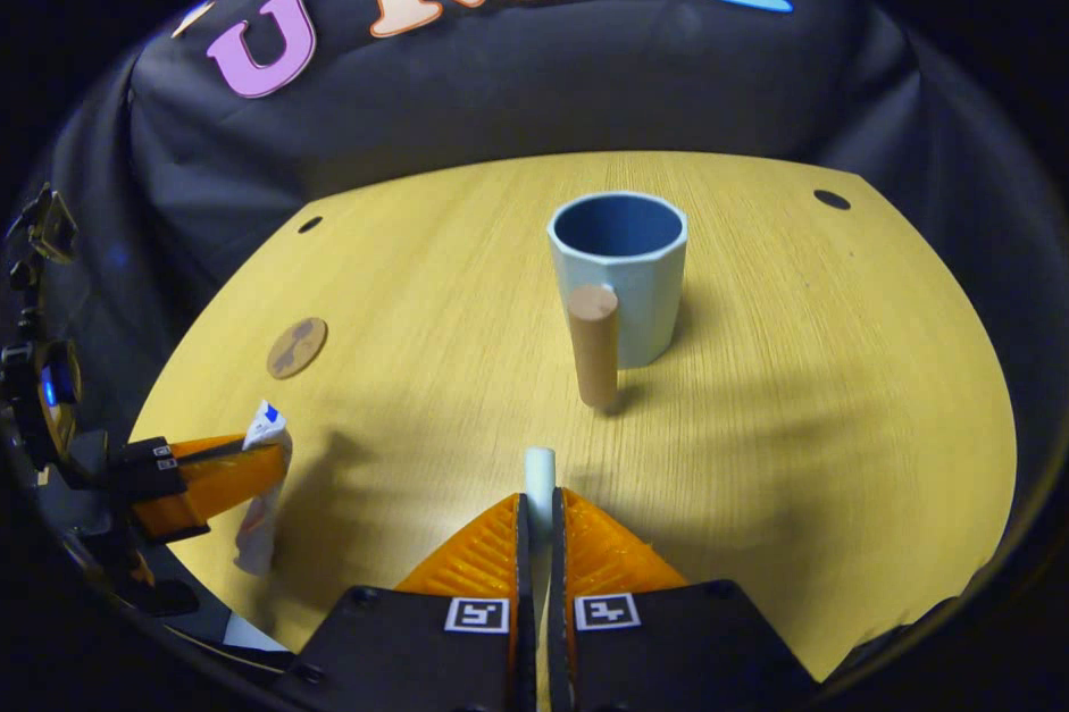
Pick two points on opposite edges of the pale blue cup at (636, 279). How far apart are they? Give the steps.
True size ≈ 6.8 cm
Edge pixels: (558, 279), (681, 279)
Apparent size = 681 − 558 = 123 px
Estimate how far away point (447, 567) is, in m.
0.085
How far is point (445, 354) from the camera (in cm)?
28.6
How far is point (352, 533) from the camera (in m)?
0.196
